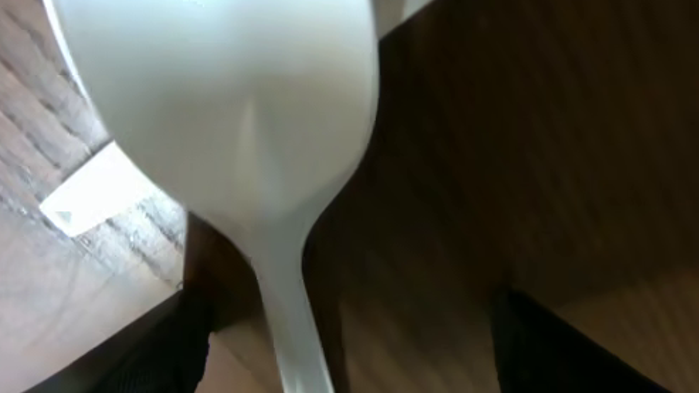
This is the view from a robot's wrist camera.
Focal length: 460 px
For the white plastic spoon at pixel (221, 78) to come late in a sideways sweep across the picture, which side should the sweep start on, right or left?
A: right B: left
Answer:
A
Which side should I shove the white plastic spoon at pixel (221, 78) from, right or left, so it slides out of the frame across the closer side edge?
A: right B: left
Answer:
A
